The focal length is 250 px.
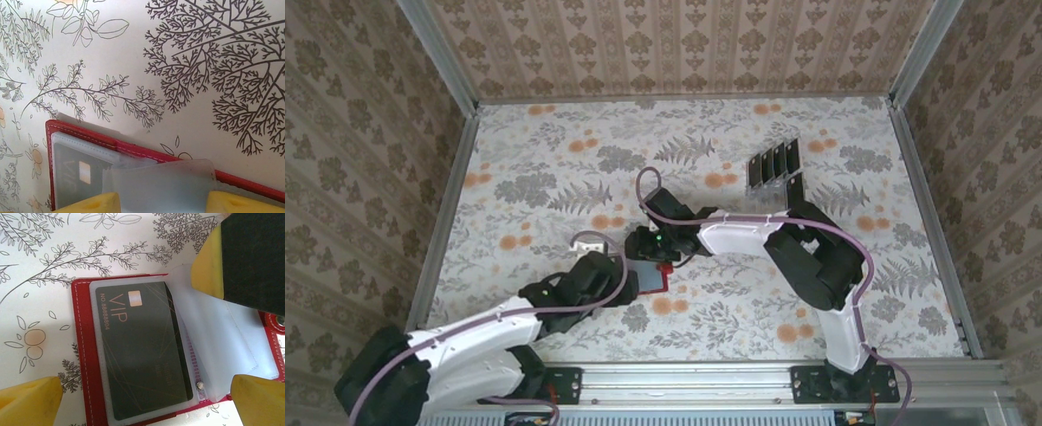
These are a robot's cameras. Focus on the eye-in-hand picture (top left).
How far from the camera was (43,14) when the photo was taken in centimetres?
14.9

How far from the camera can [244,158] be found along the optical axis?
84 millimetres

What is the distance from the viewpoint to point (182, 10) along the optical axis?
0.091 m

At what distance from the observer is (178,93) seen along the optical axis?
3.83 inches

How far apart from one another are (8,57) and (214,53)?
0.160 meters

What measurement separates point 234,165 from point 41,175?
0.483 ft

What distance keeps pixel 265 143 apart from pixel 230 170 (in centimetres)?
1.7

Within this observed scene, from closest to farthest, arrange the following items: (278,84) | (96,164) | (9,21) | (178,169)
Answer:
(278,84)
(178,169)
(96,164)
(9,21)

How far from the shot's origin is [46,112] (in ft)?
0.540

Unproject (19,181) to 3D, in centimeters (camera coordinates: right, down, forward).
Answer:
(-10.1, 6.2, 21.0)

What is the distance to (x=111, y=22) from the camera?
11.5 centimetres

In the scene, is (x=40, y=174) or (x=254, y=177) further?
(x=40, y=174)

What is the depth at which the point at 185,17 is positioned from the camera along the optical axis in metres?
0.090

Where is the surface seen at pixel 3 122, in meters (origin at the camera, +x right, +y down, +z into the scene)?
(-0.113, 0.014, 0.210)

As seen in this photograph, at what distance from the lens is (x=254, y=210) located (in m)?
0.070

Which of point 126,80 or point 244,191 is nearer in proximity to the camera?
point 244,191

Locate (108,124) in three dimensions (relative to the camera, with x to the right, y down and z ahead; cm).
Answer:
(-1.7, 0.9, 12.7)

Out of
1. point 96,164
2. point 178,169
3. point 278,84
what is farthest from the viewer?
point 96,164

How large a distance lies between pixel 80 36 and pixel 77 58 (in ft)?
0.039

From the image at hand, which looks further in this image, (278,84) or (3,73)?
(3,73)

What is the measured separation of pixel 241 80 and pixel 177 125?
0.032 m

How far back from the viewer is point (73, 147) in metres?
0.137

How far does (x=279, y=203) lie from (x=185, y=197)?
3.5 centimetres
